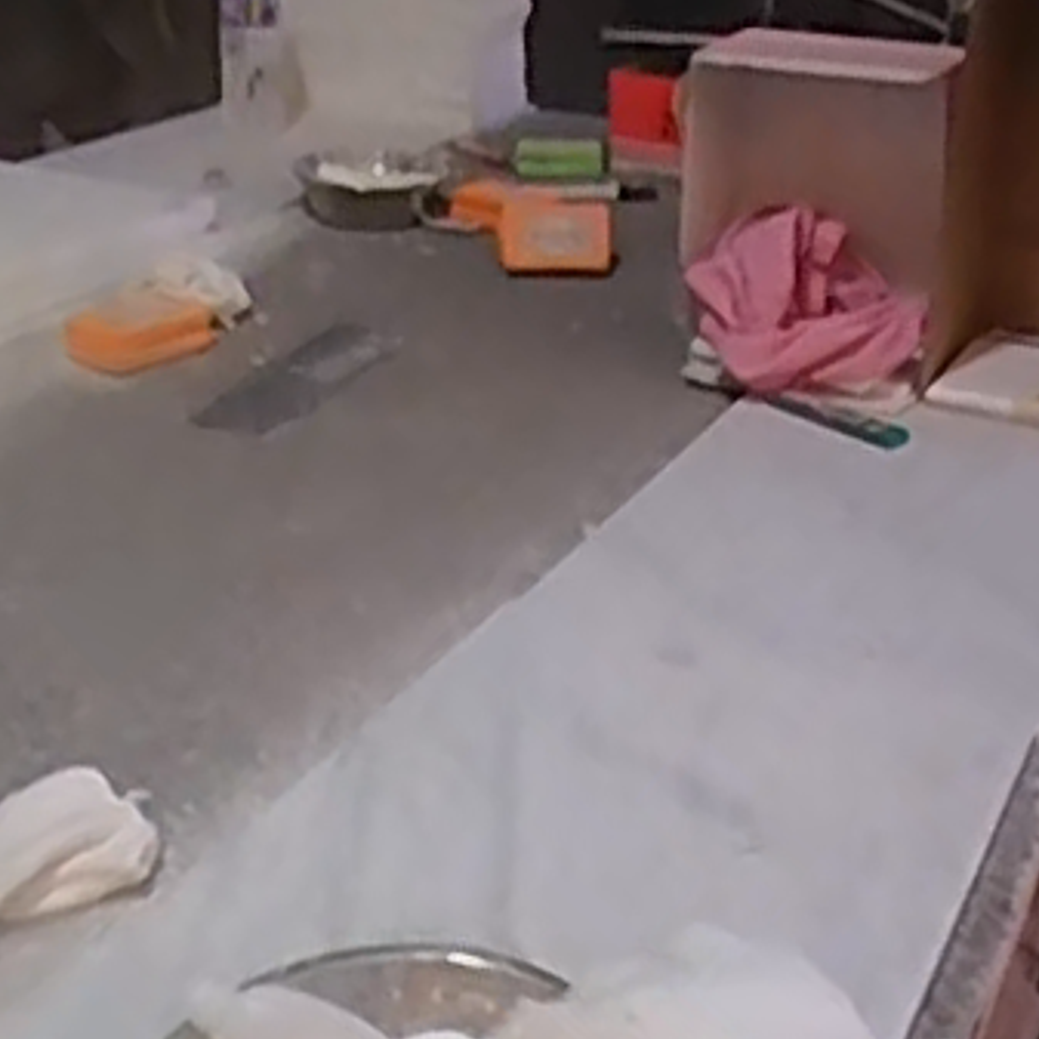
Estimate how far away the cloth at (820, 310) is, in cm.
132.0
